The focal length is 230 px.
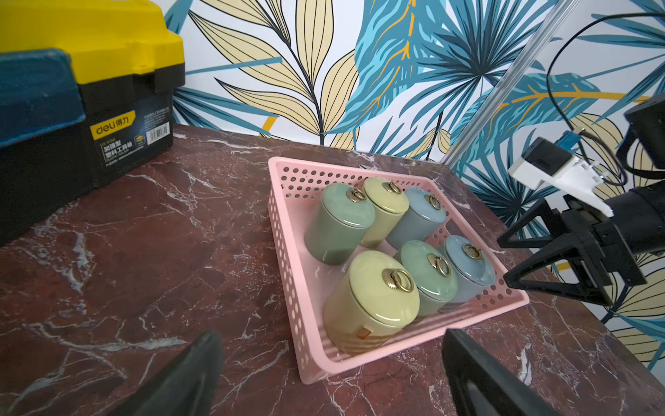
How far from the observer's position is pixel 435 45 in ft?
1.871

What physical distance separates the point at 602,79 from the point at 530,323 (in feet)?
1.924

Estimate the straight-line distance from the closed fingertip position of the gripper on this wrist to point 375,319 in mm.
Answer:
135

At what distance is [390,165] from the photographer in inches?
26.00

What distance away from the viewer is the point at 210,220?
12.57 inches

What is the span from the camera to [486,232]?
60.7cm

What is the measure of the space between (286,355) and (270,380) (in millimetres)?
26

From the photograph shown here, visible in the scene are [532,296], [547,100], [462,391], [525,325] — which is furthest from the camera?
[547,100]

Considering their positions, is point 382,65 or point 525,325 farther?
point 382,65

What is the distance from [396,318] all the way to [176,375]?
0.189 metres

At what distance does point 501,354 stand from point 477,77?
686 mm

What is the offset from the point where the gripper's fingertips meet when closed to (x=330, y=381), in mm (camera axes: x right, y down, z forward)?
(-2, 121, 149)

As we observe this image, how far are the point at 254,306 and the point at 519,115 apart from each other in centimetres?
87.4

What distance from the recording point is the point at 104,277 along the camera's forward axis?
0.755 feet

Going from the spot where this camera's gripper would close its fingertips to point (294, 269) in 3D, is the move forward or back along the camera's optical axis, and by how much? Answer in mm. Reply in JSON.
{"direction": "forward", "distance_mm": 125}

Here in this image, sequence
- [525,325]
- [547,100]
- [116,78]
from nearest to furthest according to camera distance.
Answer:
[116,78] < [525,325] < [547,100]

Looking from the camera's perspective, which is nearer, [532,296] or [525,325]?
[525,325]

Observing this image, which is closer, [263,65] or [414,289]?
[414,289]

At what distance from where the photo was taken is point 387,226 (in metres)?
0.367

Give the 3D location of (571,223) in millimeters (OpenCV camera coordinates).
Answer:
(250, 16, 243)

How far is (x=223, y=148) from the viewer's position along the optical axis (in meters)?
0.434

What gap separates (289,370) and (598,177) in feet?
1.213

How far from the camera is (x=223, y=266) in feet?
0.928

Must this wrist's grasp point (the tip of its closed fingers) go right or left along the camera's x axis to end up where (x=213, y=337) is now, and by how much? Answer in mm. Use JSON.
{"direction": "left", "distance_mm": 46}

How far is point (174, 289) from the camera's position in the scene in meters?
0.246

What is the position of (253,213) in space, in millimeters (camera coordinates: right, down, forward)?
(-120, 9, 358)

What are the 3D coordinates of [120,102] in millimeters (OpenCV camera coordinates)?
(-228, -106, 251)
